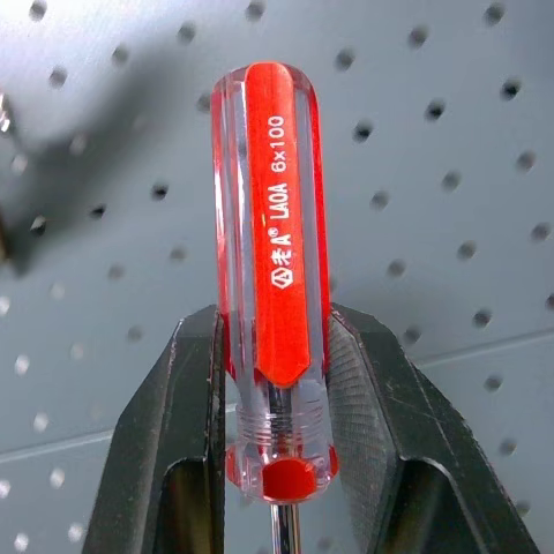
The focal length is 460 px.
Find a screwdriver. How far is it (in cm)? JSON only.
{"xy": [270, 218], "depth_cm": 8.9}
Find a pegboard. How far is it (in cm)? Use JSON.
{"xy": [459, 106], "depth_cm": 16.9}
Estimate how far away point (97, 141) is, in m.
0.17
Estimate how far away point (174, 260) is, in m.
0.18
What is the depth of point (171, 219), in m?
0.18
